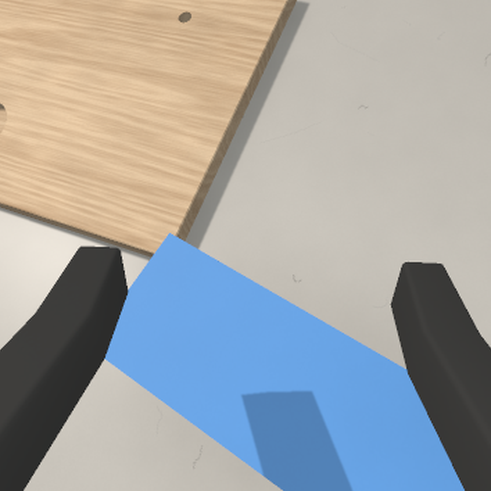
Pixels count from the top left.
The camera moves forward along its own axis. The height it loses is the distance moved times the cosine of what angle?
26°
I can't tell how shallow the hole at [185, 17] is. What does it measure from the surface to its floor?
0.4 cm
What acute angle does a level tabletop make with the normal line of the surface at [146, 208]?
90°
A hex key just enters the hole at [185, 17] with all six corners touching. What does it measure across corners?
0.7 cm
